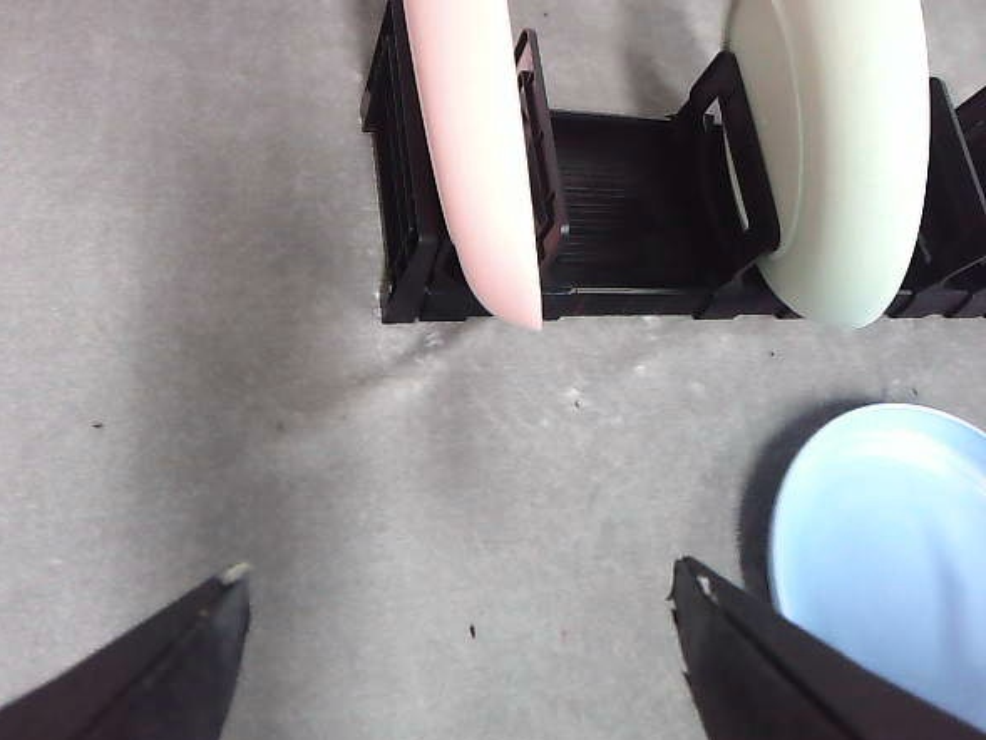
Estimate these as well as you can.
### Would panning the wrist camera slightly right bring the pale green plate seen at 834,151 nearer the image centre?
Yes

### To shove the pale green plate seen at 834,151 toward the middle of the image, which side of it do you press on, right or left?
Right

